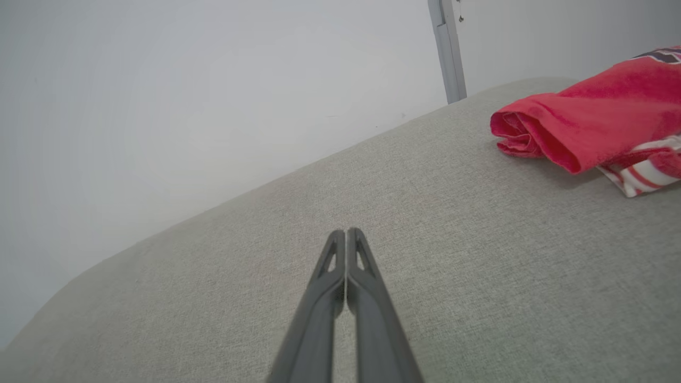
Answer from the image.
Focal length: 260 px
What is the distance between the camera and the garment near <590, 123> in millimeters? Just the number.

188

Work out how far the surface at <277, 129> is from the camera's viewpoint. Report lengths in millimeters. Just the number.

590

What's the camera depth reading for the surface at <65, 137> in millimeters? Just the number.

545

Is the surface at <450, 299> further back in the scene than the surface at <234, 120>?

No.

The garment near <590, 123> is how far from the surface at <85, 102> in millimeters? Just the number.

787

